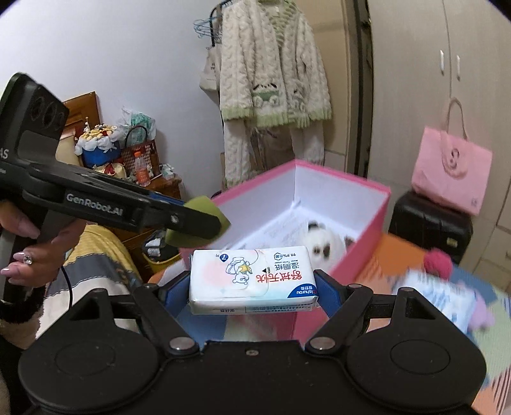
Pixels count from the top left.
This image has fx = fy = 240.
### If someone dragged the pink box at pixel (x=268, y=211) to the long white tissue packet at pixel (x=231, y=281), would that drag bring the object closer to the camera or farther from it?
Closer

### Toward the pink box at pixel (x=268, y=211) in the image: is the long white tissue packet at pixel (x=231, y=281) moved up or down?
Up

